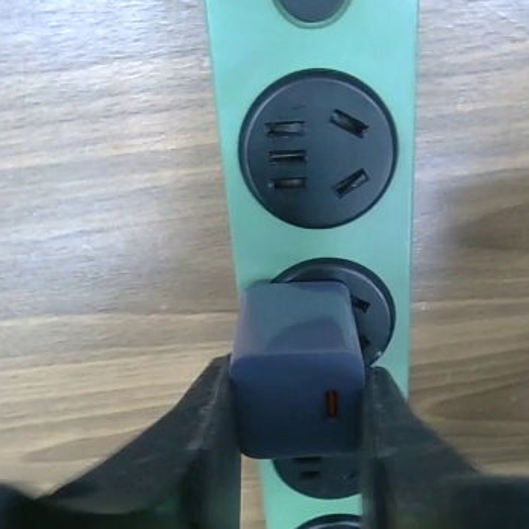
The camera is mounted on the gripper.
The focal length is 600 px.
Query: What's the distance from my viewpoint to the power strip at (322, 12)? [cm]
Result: Estimated at 12 cm.
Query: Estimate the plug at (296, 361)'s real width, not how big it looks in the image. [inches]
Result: Close to 1 in.
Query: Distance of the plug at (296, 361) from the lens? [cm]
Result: That's 12 cm.
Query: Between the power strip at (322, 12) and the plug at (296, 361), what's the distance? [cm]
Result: They're about 7 cm apart.
